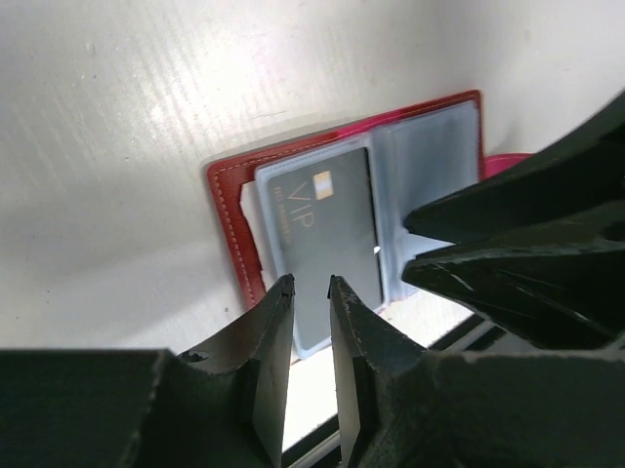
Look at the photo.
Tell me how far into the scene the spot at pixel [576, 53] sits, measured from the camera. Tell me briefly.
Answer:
It's roughly 241 mm from the lens.
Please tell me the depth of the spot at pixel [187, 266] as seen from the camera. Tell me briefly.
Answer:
151 mm.
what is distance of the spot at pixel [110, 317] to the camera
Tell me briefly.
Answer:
That's 142 mm.
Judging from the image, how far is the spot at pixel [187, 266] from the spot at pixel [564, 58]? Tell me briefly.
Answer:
Around 255 mm, point to point.
